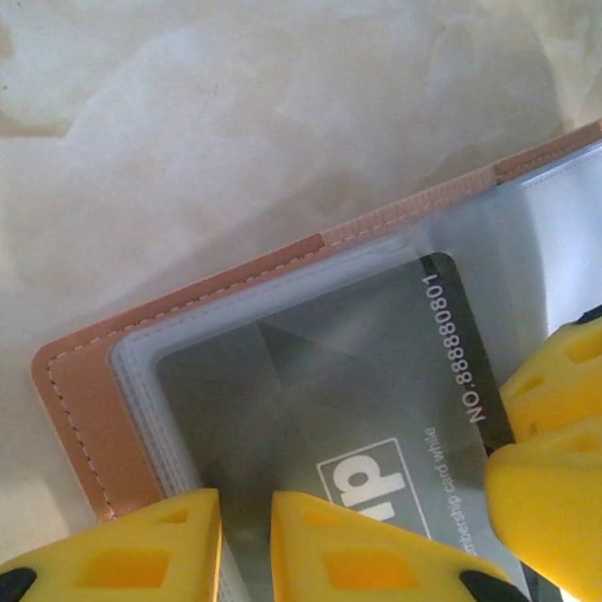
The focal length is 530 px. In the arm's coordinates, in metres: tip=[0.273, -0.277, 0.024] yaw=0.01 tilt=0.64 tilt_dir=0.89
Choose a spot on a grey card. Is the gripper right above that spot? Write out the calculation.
Grey card: at (353, 397)
Going straight down, the gripper lands at: (246, 516)
Offset right in the image ≈ 0.015 m
Offset up in the image ≈ 0.022 m
Image right, in the arm's axes = (cos(yaw), sin(yaw)) = (cos(0.01), sin(0.01)) = (1.000, 0.010)
Image up, in the arm's axes = (-sin(yaw), cos(yaw)) = (-0.010, 1.000)
Move = offset right * image right + offset up * image up = 0.015 * (1.000, 0.010) + 0.022 * (-0.010, 1.000) = (0.015, 0.022) m
Target = tip + move = (0.273, -0.277) + (0.015, 0.022) = (0.288, -0.255) m
Length of the move = sqrt(0.015^2 + 0.022^2) = 0.027 m
Lined up (within 0.02 m)? 0.027 >= 0.02, so no
